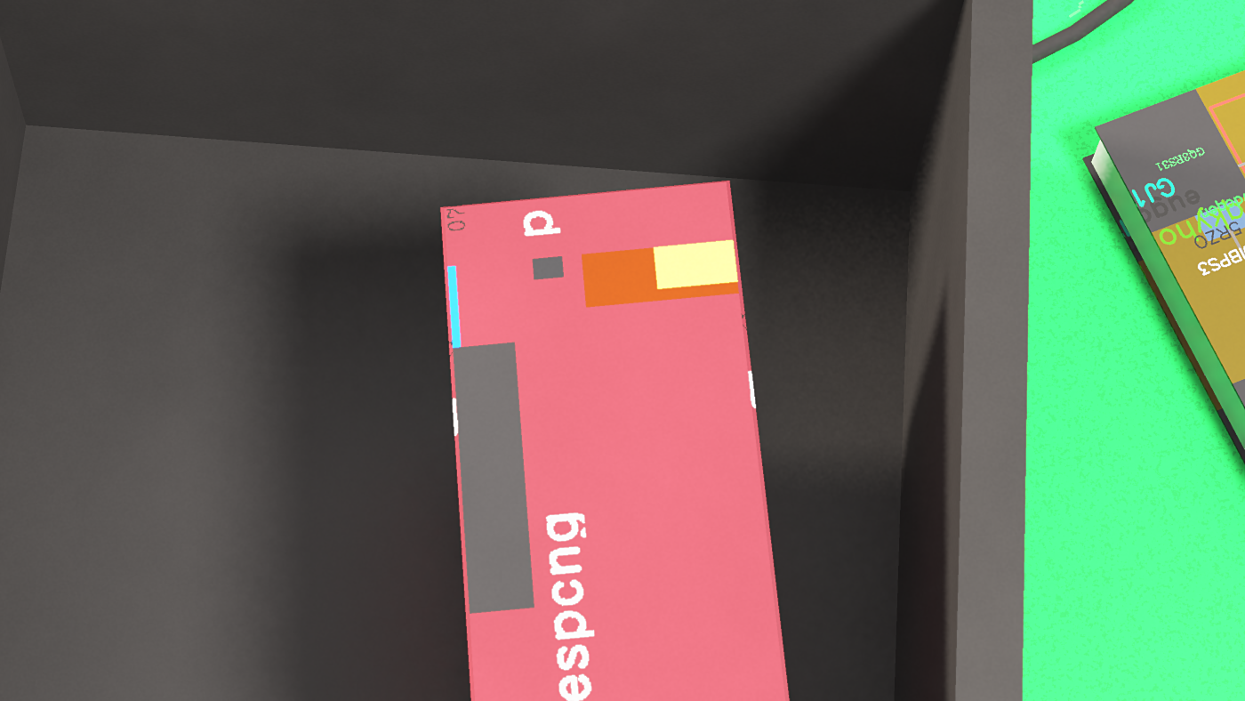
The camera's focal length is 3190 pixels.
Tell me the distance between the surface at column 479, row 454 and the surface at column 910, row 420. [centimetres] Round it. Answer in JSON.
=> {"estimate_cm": 15}
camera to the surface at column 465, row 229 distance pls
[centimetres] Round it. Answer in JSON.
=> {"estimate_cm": 71}
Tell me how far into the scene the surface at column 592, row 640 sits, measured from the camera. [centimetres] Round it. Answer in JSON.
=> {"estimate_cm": 66}
